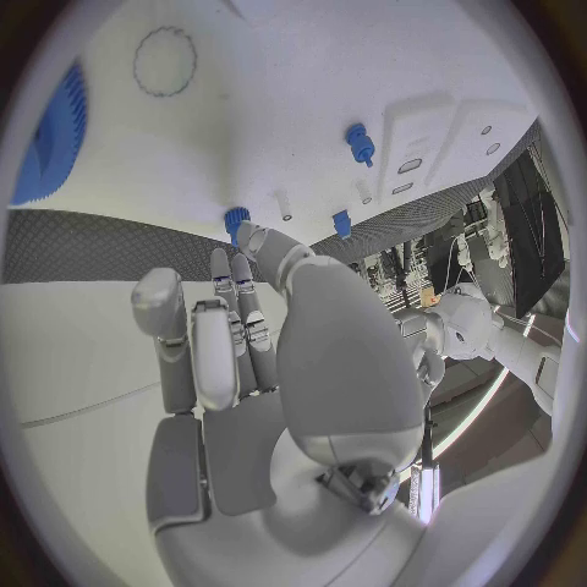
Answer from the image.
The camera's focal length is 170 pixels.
**Question:** From where this photo was taken, how far away is the spot at 210,224? A rough figure will do. Use a full sentence.
**Answer:** The distance between the lens and the spot at 210,224 is 13 centimeters.

**Question:** Which is farther from the spot the photo was taken from, the spot at 210,202 or the spot at 424,190? Use a full sentence.
**Answer:** Of the two, the spot at 210,202 and the spot at 424,190, the farther is the spot at 424,190.

**Question:** Based on this photo, what's the distance between the spot at 268,190 and the spot at 186,240? A rough figure will do. Use a full sentence.
**Answer:** From the spot at 268,190 to the spot at 186,240 it is 10 centimeters.

**Question:** Ranking the spot at 311,180 and the spot at 269,153 by distance from the camera, which comes out farther? Use a full sentence.
**Answer:** Of the spot at 311,180 and the spot at 269,153, the one farther from the camera is the spot at 311,180.

**Question:** Check whether the distance from the camera to the spot at 186,240 is below 8 centimeters. Write 1 for yes and 0 for no.
**Answer:** 0

